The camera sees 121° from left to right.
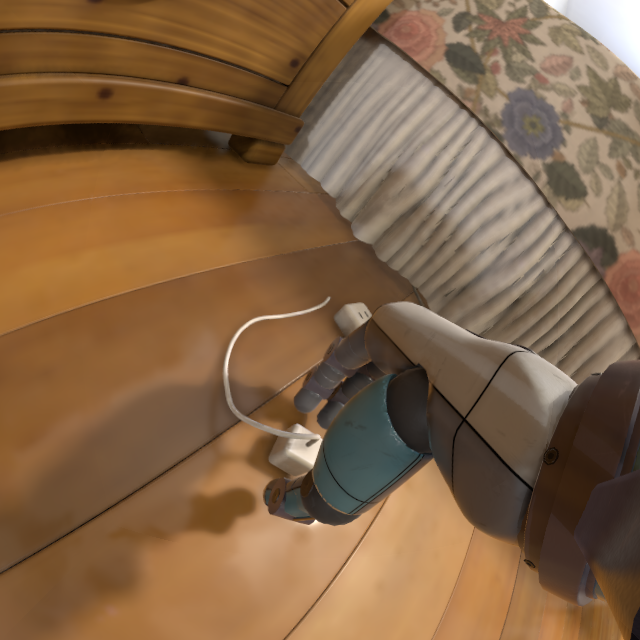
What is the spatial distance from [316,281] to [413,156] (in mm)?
291

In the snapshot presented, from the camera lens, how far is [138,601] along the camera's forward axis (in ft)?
0.316

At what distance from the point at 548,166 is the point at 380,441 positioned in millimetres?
512

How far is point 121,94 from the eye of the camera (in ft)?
0.738

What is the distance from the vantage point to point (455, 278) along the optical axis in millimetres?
480

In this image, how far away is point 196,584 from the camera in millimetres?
123

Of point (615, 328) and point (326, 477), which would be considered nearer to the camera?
point (326, 477)

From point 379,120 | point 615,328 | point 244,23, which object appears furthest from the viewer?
point 379,120

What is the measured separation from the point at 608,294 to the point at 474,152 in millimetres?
336

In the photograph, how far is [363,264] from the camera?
0.503 metres

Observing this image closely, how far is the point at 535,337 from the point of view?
419mm

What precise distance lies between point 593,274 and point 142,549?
2.109 feet

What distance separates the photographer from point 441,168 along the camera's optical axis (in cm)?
43.5

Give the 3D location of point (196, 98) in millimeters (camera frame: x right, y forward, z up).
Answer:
(-164, 304, 293)

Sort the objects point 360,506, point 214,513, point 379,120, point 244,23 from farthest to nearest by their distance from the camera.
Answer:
point 379,120, point 244,23, point 214,513, point 360,506

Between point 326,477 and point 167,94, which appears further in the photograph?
point 167,94

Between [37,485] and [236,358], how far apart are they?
18.5 cm

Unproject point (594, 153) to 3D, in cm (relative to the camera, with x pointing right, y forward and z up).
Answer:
(44.5, 29.3, 27.0)

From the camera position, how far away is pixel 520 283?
42.0cm

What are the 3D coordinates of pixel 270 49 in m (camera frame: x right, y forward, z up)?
(-0.070, 0.307, 0.385)

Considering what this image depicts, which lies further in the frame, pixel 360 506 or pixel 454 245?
pixel 454 245

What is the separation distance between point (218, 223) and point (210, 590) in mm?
364

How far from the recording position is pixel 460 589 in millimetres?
207
